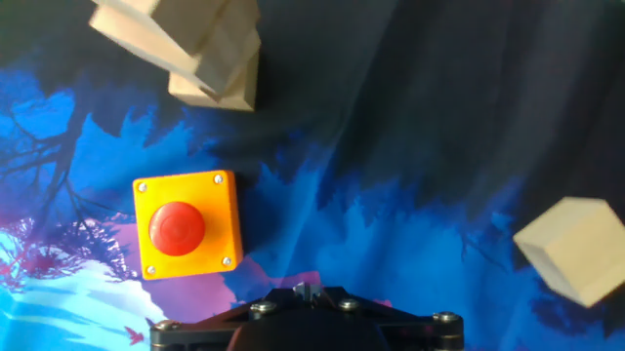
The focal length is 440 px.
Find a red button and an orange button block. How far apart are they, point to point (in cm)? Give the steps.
Red button: at (177, 223), depth ≈ 31.8 cm
Orange button block: at (186, 203), depth ≈ 32.4 cm
Offset across the image ≈ 1.5 cm
Depth offset = 32.4 − 31.8 = 0.6 cm
Straight-line distance = √(offset across the image² + depth offset²) = √(1.5² + 0.6²) = 1.6 cm
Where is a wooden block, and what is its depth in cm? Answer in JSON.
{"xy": [239, 97], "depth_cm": 34.6}
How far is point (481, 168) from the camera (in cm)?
40.1
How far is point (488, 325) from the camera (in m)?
0.401
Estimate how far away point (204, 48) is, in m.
0.227
